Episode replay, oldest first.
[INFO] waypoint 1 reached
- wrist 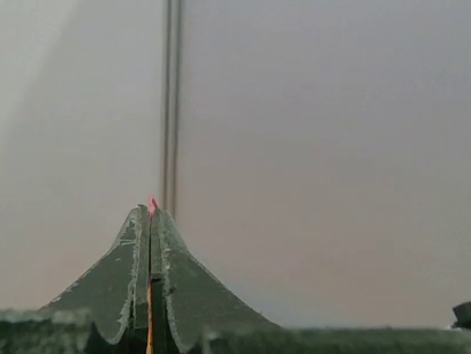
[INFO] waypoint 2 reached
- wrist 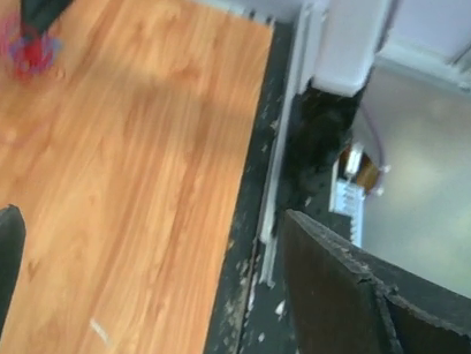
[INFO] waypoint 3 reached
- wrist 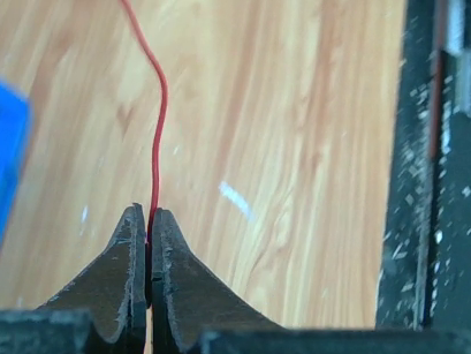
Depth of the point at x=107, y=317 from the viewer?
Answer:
Maybe 71 mm.
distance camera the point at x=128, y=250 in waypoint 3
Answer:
The point at x=128, y=250 in waypoint 3 sits about 105 mm away.
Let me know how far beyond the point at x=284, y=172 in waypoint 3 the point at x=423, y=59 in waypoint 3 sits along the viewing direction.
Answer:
62 mm more distance.
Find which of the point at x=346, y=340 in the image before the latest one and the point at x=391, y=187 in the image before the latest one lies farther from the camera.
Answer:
The point at x=391, y=187 in the image before the latest one lies farther out.
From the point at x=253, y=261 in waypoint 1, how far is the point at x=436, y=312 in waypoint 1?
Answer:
It's about 361 mm.
